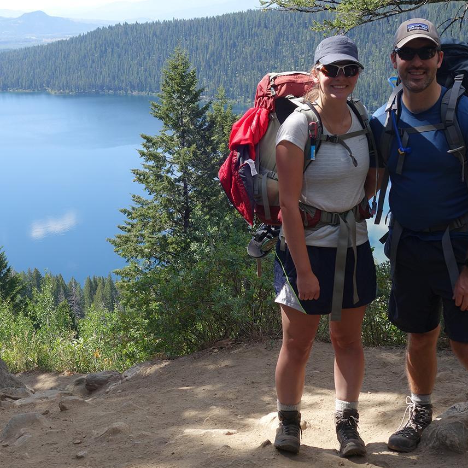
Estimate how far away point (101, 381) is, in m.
5.594
